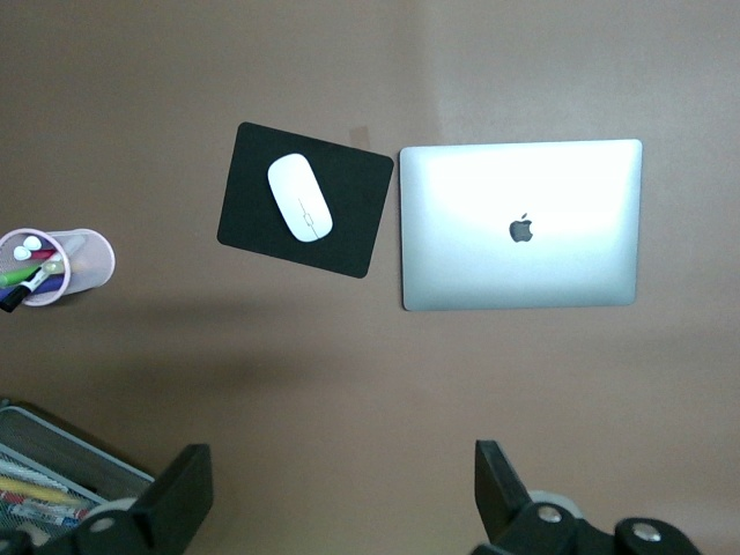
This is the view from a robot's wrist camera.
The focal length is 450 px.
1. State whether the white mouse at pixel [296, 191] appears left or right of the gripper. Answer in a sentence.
To reach the white mouse at pixel [296, 191], the hand has to go left.
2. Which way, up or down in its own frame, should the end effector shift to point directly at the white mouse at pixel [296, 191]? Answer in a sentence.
To aim directly at the white mouse at pixel [296, 191], the end effector must shift, in its own frame, up.
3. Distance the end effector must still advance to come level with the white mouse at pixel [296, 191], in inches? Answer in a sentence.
The forward offset of the white mouse at pixel [296, 191] from the gripper's fingertips along the approach axis is 16.2 inches.
